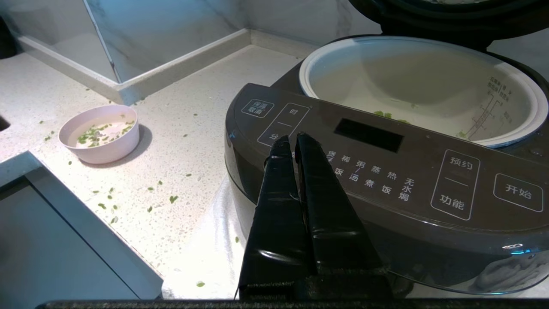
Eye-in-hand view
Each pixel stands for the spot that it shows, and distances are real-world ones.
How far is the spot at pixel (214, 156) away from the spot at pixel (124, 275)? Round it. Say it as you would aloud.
Fifty-nine centimetres.
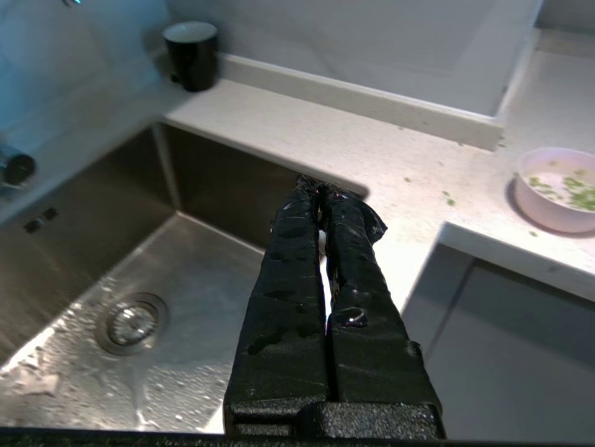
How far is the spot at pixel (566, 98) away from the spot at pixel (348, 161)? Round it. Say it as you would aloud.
Forty-three centimetres.
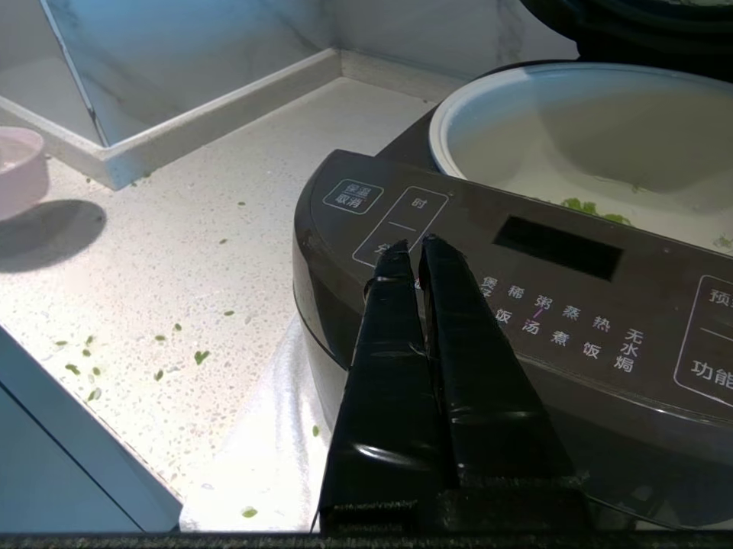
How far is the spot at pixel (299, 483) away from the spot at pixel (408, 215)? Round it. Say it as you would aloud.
Eighteen centimetres.
